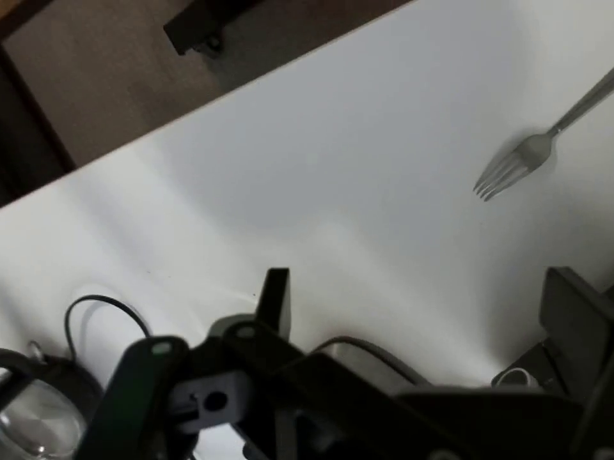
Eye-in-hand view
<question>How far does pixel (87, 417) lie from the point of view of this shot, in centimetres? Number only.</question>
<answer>64.9</answer>
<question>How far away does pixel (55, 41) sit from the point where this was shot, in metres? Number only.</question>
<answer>1.356</answer>
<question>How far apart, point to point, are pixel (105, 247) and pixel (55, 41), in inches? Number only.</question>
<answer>41.7</answer>
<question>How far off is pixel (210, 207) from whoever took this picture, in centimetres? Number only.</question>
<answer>51.8</answer>
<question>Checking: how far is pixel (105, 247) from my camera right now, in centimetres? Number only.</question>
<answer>57.6</answer>
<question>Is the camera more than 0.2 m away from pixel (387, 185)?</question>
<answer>yes</answer>
